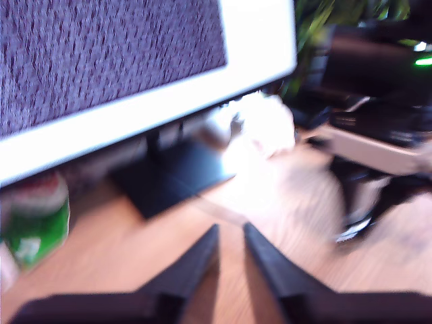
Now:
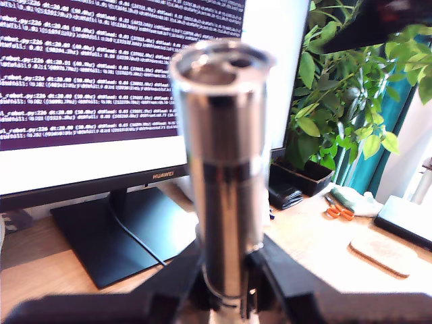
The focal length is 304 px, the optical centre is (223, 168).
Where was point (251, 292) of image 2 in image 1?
moved
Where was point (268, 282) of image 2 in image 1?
on the gripper
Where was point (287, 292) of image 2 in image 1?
on the gripper
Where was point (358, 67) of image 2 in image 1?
out of view
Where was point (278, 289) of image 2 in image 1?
on the gripper
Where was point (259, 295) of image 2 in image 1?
on the gripper
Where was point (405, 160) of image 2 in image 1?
out of view
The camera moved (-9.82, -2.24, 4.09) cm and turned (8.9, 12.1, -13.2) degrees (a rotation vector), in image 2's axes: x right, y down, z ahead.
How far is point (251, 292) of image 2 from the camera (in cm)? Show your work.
In image 1: it moved, so can't triangulate
Depth ≈ 10.0 cm
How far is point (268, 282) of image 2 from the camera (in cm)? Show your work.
In image 1: it moves with the camera, so can't triangulate
Depth ≈ 8.8 cm
